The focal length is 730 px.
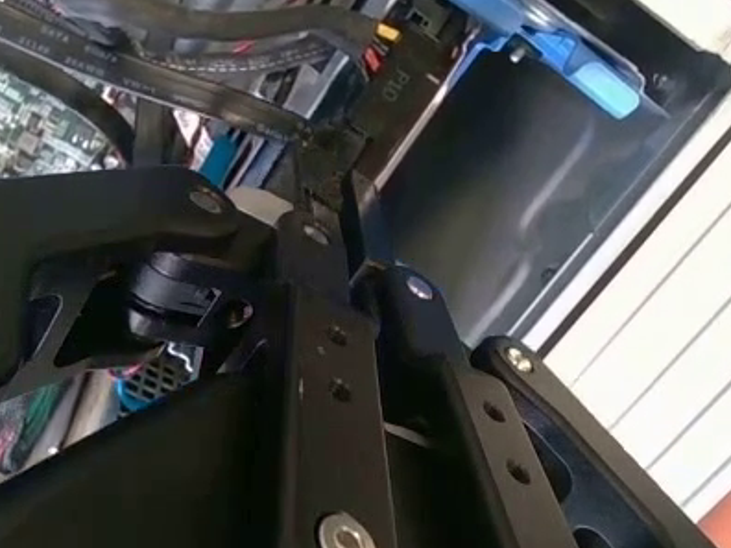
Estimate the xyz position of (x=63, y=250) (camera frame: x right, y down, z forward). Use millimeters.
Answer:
(-36, -3, 83)

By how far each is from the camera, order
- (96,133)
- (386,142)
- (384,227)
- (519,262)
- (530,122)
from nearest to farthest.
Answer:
(384,227), (386,142), (519,262), (530,122), (96,133)

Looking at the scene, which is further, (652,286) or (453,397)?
(652,286)

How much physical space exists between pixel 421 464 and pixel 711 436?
0.397 meters

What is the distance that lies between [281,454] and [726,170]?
344 mm

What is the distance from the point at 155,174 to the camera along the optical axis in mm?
107

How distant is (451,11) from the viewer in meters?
0.154

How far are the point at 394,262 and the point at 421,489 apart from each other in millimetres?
52

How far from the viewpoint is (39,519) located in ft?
0.198

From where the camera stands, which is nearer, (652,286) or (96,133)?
(96,133)

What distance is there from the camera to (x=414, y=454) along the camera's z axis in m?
0.091

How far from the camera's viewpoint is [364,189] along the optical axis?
14.9cm

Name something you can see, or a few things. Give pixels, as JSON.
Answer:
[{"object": "disk wire", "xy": [346, 126]}]

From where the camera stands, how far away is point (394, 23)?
14.8 cm

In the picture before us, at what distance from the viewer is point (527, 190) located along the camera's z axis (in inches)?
8.27

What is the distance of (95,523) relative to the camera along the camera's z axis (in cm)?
6.3

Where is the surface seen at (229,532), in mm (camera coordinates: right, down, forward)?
(-13, 24, 70)

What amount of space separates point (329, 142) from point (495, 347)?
0.059m
